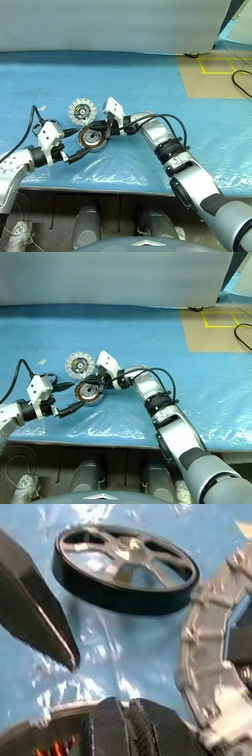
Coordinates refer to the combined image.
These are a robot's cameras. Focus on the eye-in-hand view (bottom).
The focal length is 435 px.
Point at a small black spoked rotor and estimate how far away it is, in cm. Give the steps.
Position in the image: (125, 569)
Edges: (54, 552), (192, 587)
Size in the image = √((192 - 54)² + (587 - 552)²) = 142 px
True size ≈ 7.7 cm
Distance from the camera = focal length × true size / size in the image = 435 × 7.7 / 142 = 23.6 cm
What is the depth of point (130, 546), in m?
0.247
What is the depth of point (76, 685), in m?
0.213
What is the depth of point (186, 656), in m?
0.152
